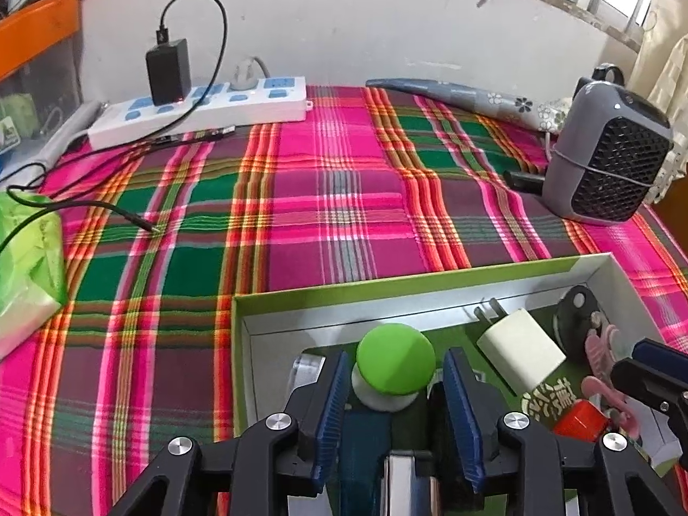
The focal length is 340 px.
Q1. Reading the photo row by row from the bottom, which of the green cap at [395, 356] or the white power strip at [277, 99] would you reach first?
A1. the green cap

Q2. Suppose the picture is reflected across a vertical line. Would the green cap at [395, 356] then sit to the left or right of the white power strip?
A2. left

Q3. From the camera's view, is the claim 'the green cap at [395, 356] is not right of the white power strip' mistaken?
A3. yes

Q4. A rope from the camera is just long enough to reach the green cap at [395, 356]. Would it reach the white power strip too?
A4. no

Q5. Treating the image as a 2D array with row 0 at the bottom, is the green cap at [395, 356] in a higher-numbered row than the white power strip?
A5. no

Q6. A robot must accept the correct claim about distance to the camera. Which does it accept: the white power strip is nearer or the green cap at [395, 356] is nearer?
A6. the green cap is nearer

